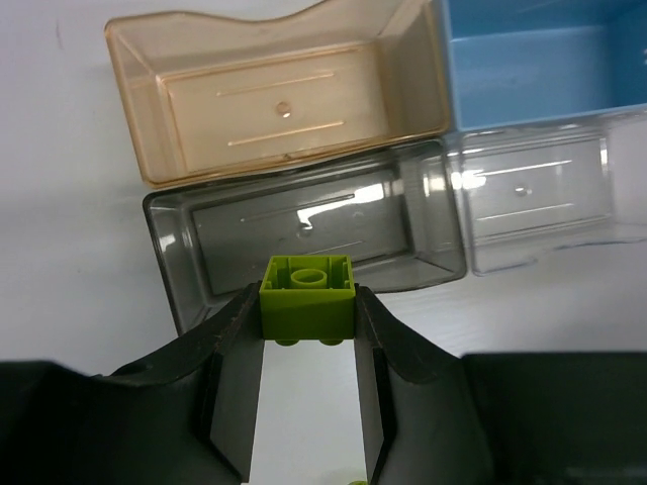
- Next, the distance between the lime-green brick @ <306, 297> and the blue bin @ <535, 60>. [inches]
- About 10.3 in.
- Say which is nearer to the lens: the lime-green brick @ <306, 297> or the dark grey bin @ <303, 217>.
- The lime-green brick.
- distance camera the tan bin @ <272, 102>
[inches]
- About 10.1 in.
- Check whether the distance from the camera to the blue bin @ <535, 60> exceeds 26 in. Return a boolean.
- False
- Check which of point <199, 395> and point <333, 377> is farther from the camera.
- Point <333, 377>.
- Point <543, 195> is how far from the camera in inches?
- About 11.5 in.
- how much farther is point <575, 284> compared to point <604, 355>
[inches]
- About 10.6 in.
